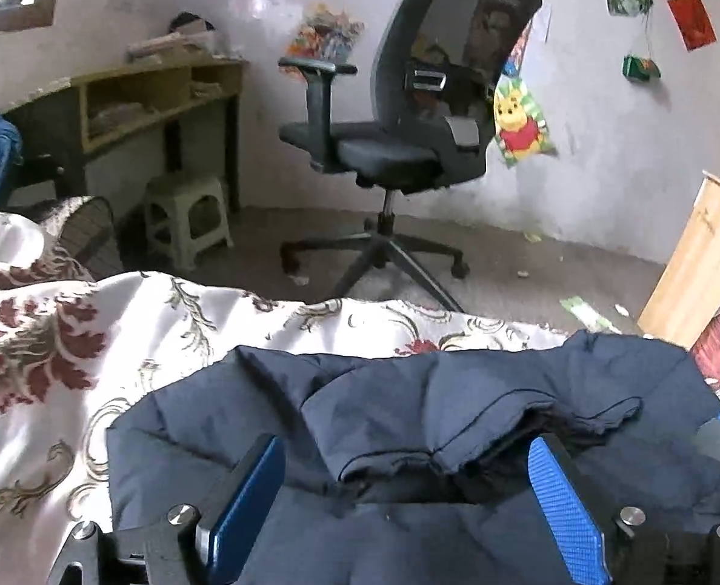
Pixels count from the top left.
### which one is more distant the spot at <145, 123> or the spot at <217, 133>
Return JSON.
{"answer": "spot at <217, 133>"}

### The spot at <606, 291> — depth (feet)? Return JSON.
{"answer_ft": 4.8}

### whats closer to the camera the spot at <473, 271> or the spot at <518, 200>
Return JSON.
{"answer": "spot at <473, 271>"}

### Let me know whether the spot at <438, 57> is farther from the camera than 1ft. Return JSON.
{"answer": true}

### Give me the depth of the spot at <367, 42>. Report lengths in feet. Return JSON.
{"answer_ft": 4.4}

